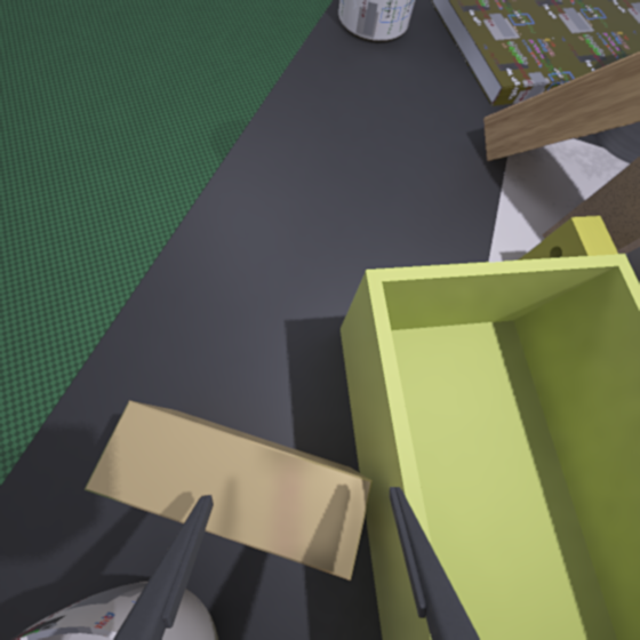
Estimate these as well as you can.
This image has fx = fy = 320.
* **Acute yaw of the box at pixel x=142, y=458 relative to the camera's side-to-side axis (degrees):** 17
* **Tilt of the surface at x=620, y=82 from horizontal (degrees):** 90
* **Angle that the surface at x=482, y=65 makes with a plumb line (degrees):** 2
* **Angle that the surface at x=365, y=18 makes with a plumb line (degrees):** 0
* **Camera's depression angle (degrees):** 70
